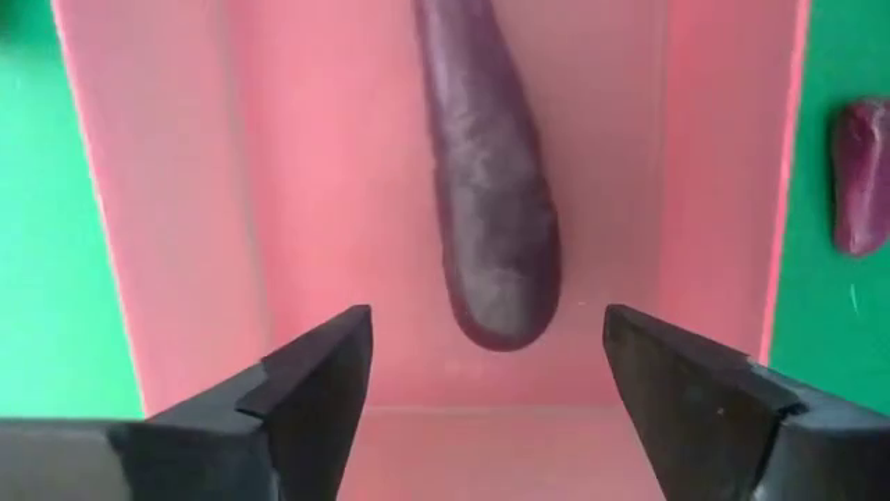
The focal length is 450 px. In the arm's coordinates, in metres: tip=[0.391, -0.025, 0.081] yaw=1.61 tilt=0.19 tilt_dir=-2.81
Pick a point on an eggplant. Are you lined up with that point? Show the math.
Eggplant: pixel (498, 224)
Spot straight below the gripper: (486, 285)
Offset right in the image ≈ 0.005 m
Offset up in the image ≈ 0.022 m
Image right, in the arm's axes = (cos(yaw), sin(yaw)) = (cos(1.61), sin(1.61)) = (-0.039, 0.999)
Image up, in the arm's axes = (-sin(yaw), cos(yaw)) = (-0.999, -0.039)
Move = offset right · image right + offset up · image up = 0.005 · (-0.039, 0.999) + 0.022 · (-0.999, -0.039) = (-0.022, 0.004) m
Target = tip + move = (0.391, -0.025) + (-0.022, 0.004) = (0.369, -0.021) m
Distance to move = √((-0.022)² + 0.004²) = 0.022 m
Lined up (within 0.02 m)? 0.022 ≥ 0.02, so no
